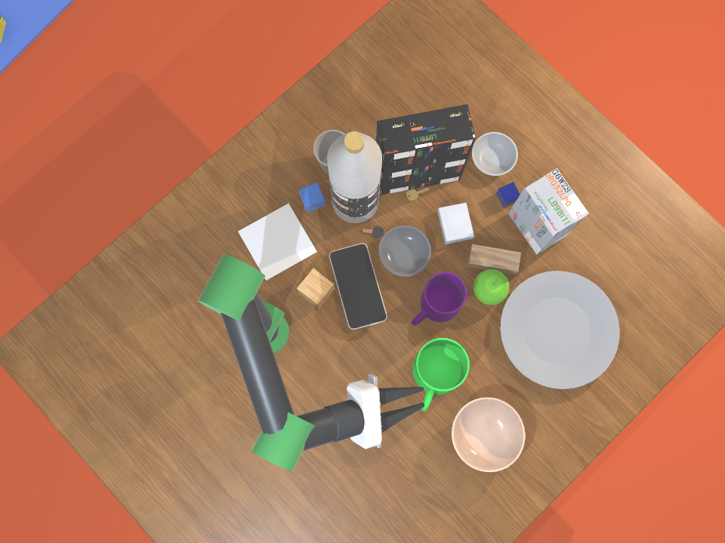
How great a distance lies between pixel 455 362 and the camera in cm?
149.4

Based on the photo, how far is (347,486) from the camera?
145.3 cm

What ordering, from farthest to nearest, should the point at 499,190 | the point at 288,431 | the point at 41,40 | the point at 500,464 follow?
1. the point at 41,40
2. the point at 499,190
3. the point at 500,464
4. the point at 288,431

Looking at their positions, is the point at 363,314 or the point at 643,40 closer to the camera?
the point at 363,314

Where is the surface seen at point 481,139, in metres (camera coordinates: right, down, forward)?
(0.222, -0.247, 1.559)

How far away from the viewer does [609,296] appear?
1523mm

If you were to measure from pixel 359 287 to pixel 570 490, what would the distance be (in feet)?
3.143

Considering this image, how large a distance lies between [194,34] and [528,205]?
1.332 metres

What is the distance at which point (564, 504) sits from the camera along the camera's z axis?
2.108 m

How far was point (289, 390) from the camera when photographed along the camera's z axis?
1487 millimetres

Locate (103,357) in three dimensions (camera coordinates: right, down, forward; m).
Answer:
(-0.465, 0.155, 1.498)

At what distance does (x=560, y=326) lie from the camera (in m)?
1.507

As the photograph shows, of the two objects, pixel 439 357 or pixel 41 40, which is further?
pixel 41 40

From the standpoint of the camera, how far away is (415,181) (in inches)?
59.83

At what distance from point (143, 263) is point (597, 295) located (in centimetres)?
82.9

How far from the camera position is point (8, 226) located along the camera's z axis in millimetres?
2253

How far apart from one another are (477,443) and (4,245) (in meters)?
1.446
